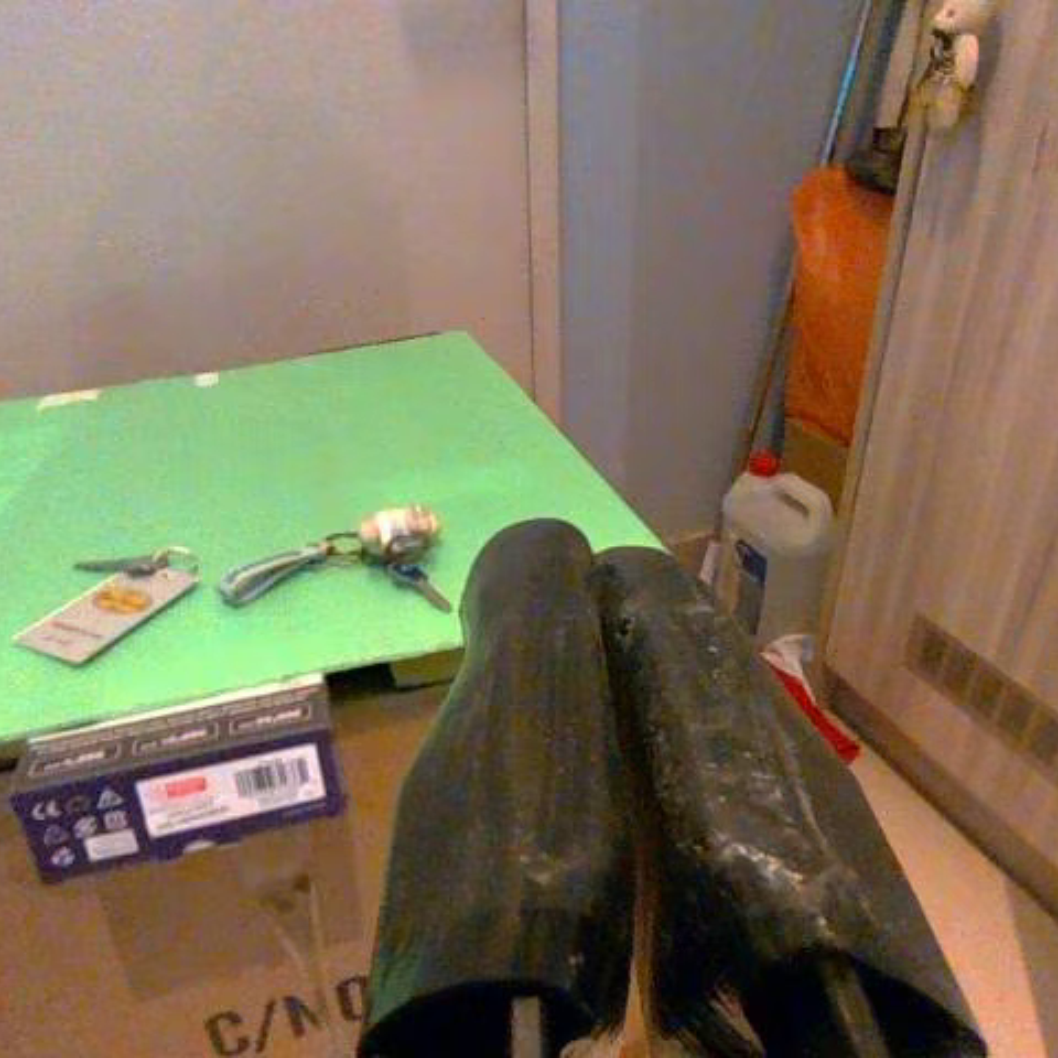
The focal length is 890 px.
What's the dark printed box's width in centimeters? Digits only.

6.1

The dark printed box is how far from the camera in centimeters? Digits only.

37.3

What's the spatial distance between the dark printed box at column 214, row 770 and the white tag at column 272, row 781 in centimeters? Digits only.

2.4

